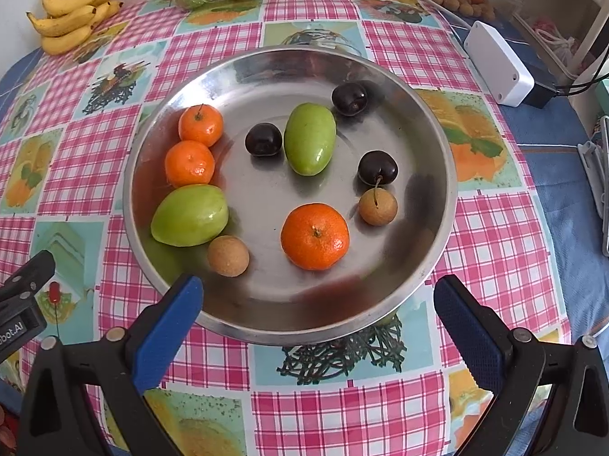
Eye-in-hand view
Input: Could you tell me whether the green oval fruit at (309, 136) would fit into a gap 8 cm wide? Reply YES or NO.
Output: YES
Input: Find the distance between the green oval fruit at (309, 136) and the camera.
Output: about 18.1 cm
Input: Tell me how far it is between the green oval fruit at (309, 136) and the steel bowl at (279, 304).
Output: about 10.9 cm
